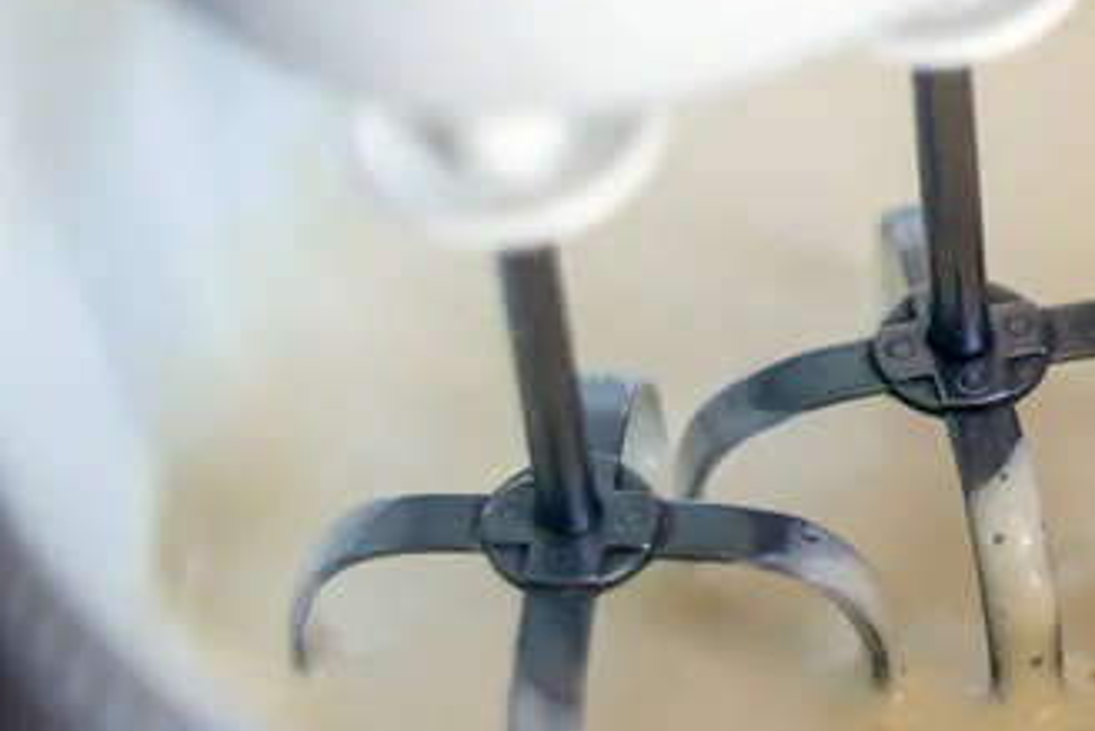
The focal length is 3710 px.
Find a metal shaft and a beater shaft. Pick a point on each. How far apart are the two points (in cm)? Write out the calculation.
Metal shaft: pixel (549, 392), depth ~ 36.6 cm
Beater shaft: pixel (953, 211), depth ~ 39.0 cm
Gap across the image ~ 4.4 cm
Depth gap = 39.0 - 36.6 = 2.4 cm
Straight-line distance = sqrt(gap across the image**2 + depth gap**2) = sqrt(4.4**2 + 2.4**2) = 5.0 cm
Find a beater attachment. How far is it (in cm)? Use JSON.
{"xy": [579, 549], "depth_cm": 38.4}
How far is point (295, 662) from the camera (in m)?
0.41
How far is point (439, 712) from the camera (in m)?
0.41
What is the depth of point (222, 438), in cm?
43.0
